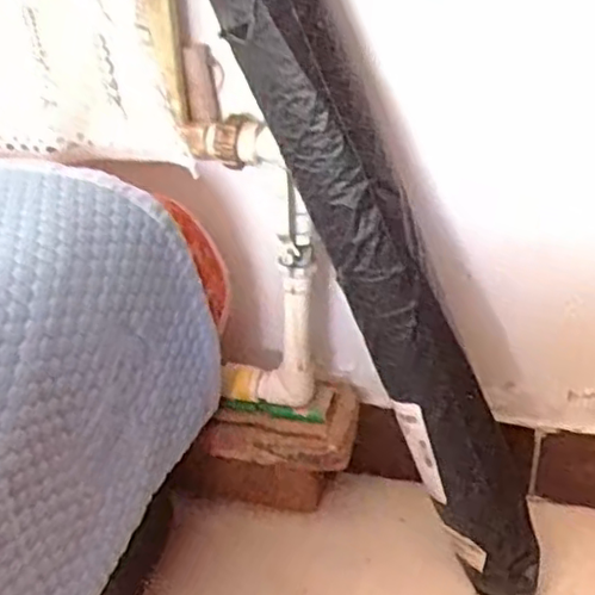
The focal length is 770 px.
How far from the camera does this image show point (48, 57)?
2.520 feet

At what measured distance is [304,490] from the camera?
97.3cm

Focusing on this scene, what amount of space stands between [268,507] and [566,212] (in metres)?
0.492

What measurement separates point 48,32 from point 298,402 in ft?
1.563

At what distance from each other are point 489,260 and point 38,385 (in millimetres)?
509

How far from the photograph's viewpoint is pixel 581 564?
90.1 centimetres

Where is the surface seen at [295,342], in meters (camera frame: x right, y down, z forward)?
(-0.003, 0.049, 0.844)

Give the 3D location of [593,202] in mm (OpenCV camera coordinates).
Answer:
(320, -103, 825)

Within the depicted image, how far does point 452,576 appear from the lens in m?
0.899

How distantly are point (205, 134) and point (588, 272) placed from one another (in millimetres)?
446

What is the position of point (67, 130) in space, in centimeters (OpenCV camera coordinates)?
(-23.7, -17.2, 78.3)

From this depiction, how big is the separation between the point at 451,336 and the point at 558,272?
186 millimetres

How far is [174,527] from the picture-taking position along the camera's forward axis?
89.5 centimetres

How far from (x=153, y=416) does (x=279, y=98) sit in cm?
31.2

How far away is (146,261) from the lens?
26.91 inches

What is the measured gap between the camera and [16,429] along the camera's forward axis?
0.539 m

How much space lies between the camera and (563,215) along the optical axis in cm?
83.5

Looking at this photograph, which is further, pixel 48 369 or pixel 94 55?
pixel 94 55

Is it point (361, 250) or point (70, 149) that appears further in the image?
point (70, 149)

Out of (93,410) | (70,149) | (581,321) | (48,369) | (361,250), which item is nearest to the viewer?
(48,369)

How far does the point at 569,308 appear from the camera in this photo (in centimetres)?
86.9

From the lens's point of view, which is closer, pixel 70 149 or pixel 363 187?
pixel 363 187

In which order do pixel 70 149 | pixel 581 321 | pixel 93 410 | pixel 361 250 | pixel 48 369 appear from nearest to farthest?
pixel 48 369 → pixel 93 410 → pixel 361 250 → pixel 70 149 → pixel 581 321
